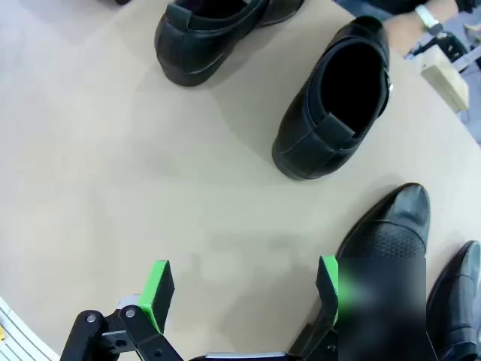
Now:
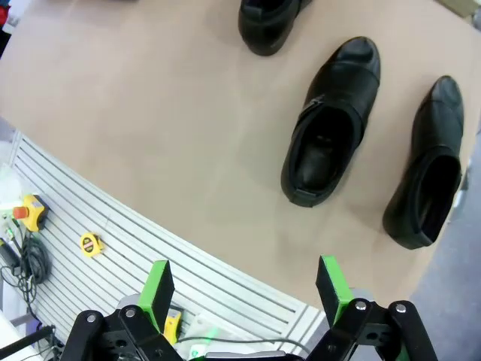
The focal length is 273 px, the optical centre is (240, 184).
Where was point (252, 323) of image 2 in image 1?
out of view
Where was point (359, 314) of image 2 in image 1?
on the gripper
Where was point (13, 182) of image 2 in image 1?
out of view
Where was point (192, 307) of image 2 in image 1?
out of view
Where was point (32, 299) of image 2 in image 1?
out of view
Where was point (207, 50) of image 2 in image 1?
[125, 81]
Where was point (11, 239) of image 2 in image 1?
out of view
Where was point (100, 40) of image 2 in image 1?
out of view
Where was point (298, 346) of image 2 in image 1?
out of view
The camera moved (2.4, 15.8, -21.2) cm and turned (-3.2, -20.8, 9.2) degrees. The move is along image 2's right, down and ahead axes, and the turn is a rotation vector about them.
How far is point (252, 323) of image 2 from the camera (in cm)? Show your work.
Same point in image 1: out of view, so can't triangulate
Estimated depth ≈ 56.3 cm
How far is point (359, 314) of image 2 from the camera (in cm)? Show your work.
Same point in image 1: it moves with the camera, so can't triangulate
Estimated depth ≈ 9.0 cm
